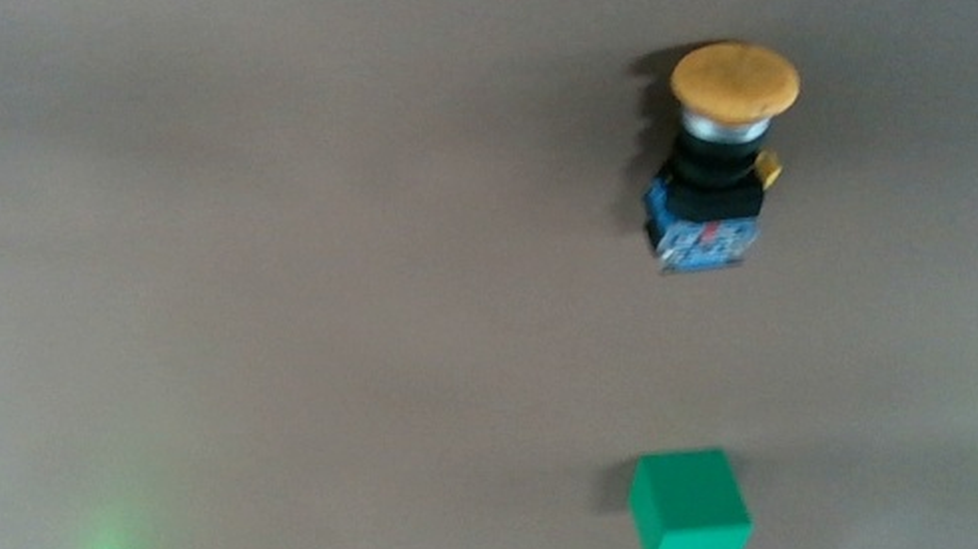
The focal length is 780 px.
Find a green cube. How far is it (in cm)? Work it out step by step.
Pixel: (687, 506)
Opposite edges: (634, 515), (746, 508)
Apparent span = √((746 − 634)² + (515 − 508)²) = 112 px
Real span ≈ 6.1 cm
Depth = focal length × real span ÷ apparent span = 780 × 6.1 ÷ 112 = 42.5 cm
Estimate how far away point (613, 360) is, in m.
0.376
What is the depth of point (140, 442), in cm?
40.0
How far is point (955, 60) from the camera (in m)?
0.270
